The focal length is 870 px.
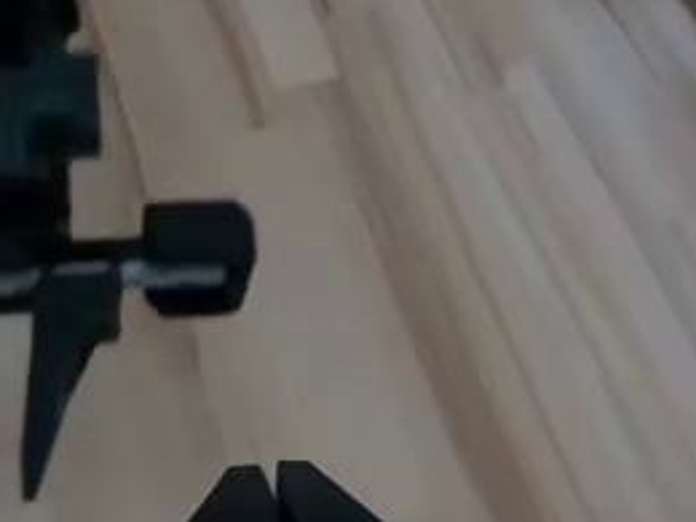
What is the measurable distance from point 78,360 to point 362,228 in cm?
23.1

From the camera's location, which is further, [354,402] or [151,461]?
[354,402]

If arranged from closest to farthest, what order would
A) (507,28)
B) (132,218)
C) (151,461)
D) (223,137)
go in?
(151,461) → (132,218) → (223,137) → (507,28)

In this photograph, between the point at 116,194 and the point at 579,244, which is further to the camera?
the point at 579,244

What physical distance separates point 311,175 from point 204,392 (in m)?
0.147

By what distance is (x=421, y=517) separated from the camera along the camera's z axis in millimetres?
423

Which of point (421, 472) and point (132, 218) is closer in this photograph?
point (421, 472)

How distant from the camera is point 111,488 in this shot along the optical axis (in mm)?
398

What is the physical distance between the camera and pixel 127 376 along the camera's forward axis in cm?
42.8

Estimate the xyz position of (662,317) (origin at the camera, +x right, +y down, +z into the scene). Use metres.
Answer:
(0.164, 0.032, 0.506)

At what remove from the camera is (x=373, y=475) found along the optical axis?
428 mm

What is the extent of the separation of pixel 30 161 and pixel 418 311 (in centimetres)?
26.8

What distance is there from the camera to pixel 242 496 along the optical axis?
3.57 inches

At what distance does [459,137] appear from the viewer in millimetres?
542

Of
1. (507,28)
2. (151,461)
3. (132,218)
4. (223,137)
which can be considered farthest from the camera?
(507,28)

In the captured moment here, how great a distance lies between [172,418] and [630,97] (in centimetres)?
34.5

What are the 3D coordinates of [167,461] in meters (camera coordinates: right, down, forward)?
(-0.087, 0.098, 0.410)

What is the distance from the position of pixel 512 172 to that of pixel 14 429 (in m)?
0.315

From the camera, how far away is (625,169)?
551 mm

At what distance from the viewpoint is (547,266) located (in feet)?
1.668

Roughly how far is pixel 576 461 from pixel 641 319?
0.093 m

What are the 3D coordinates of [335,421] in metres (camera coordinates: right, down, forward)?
(-0.007, 0.081, 0.439)

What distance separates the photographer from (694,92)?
592 millimetres
